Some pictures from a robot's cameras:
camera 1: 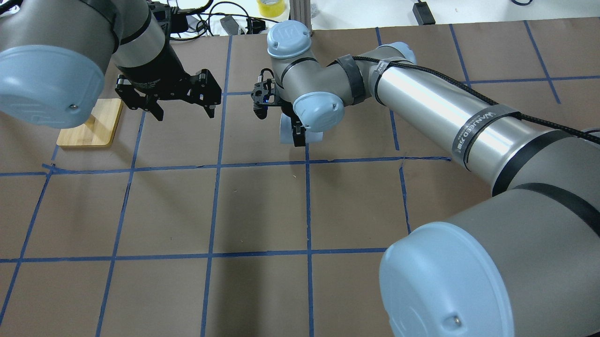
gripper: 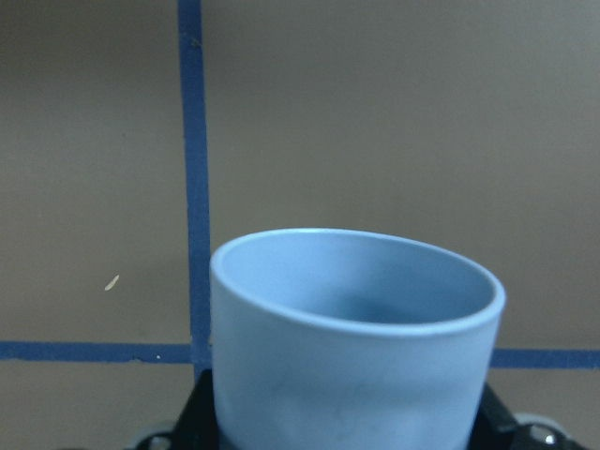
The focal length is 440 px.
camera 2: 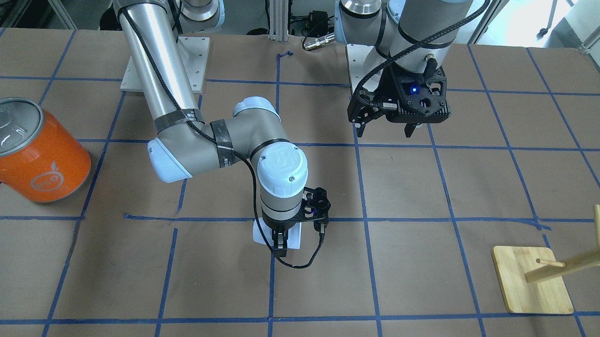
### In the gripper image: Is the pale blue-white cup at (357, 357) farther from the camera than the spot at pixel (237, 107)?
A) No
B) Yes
A)

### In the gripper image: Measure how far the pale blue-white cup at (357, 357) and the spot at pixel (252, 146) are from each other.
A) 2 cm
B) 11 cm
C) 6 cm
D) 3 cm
B)

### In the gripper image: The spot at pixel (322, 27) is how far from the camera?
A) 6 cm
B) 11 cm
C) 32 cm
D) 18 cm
D)

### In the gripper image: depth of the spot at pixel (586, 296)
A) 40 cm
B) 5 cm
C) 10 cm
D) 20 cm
D)

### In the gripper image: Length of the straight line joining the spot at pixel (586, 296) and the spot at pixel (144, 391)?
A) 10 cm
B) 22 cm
B)

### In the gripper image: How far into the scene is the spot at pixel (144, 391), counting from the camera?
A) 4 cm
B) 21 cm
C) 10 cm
B)

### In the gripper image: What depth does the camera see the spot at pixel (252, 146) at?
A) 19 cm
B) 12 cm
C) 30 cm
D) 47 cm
A)

